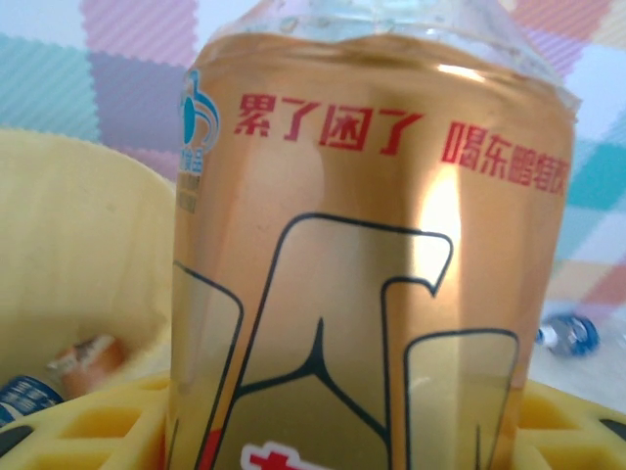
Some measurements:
### Camera-to-blurred orange-and-white bottle near x=87, y=353 range?
A. 1393 millimeters
B. 724 millimeters
C. 376 millimeters
C

### What distance separates the blue-labelled bottle near x=25, y=396 from the camera?
A. 358 millimeters
B. 227 millimeters
C. 145 millimeters
A

### Next, the distance between the blurred orange-and-white bottle near x=87, y=353 and the blue-labelled bottle near x=25, y=396.
A. 61 millimeters
B. 135 millimeters
A

### Which one is less deep in the scene, the point at x=18, y=290 or the point at x=211, y=70?
A. the point at x=18, y=290
B. the point at x=211, y=70
B

### Tell me how far into the scene the point at x=145, y=411 sits, measured from the camera.
A. 68 millimeters
B. 130 millimeters
C. 35 millimeters
D. 18 millimeters
A

### If I'm looking through this camera, how far away is the point at x=182, y=362?
A. 112 millimeters
B. 64 millimeters
C. 36 millimeters
B

